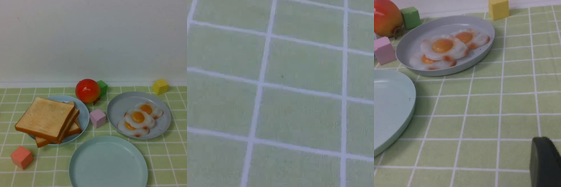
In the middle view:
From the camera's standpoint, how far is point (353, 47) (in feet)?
1.047

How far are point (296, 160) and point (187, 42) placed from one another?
9.6cm

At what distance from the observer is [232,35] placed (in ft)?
1.005

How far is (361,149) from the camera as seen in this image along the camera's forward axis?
26.6cm

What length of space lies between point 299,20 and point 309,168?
114 millimetres

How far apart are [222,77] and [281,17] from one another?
6.7 centimetres

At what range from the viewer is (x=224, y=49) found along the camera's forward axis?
0.977 ft

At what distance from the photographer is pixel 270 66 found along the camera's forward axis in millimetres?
295

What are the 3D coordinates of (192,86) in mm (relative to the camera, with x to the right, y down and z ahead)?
(-46, -4, 275)

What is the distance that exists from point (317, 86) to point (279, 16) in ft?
0.205

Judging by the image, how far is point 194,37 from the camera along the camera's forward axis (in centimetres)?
30.0

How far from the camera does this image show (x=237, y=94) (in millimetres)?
276

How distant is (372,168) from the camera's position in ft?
0.851

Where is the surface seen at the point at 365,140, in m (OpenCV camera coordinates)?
(0.046, 0.025, 0.271)

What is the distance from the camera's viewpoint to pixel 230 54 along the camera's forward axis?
0.970 ft

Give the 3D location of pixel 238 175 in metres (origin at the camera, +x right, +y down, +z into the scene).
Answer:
(-0.020, 0.038, 0.243)
